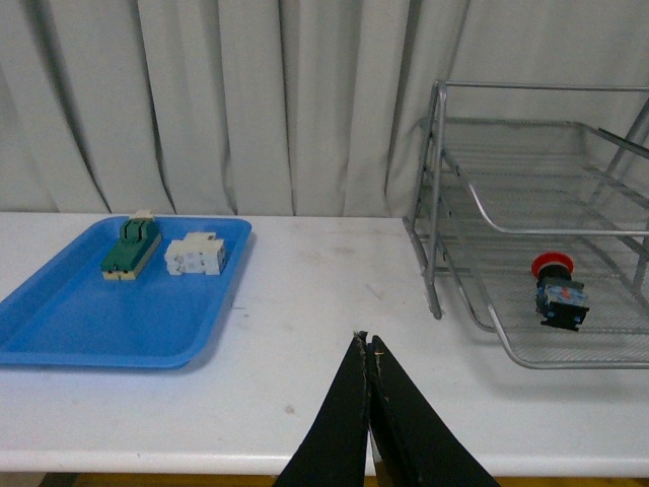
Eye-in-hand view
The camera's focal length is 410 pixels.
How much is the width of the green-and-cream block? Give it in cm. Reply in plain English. I'd estimate 5.5cm.
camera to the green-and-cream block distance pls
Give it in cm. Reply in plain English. That's 59.7cm.
